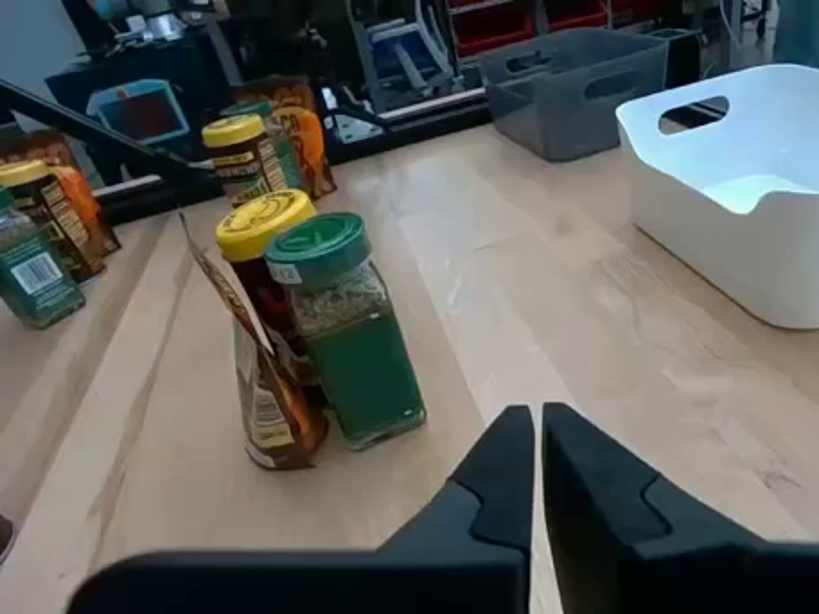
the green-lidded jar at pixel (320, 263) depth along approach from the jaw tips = 5 inches
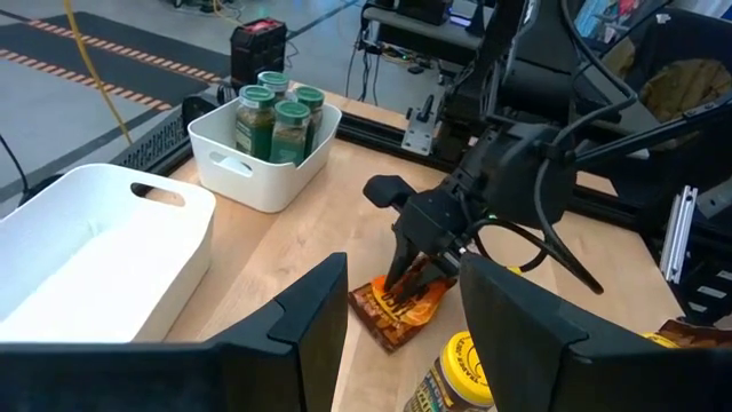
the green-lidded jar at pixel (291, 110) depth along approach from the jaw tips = 15 inches
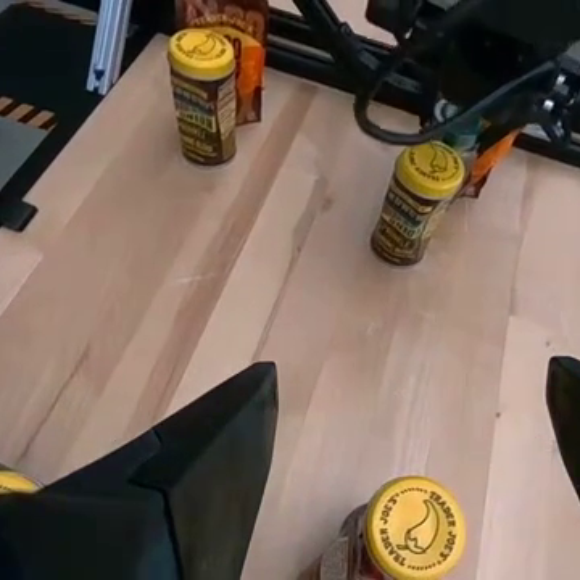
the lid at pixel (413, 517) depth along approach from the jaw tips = 4 inches
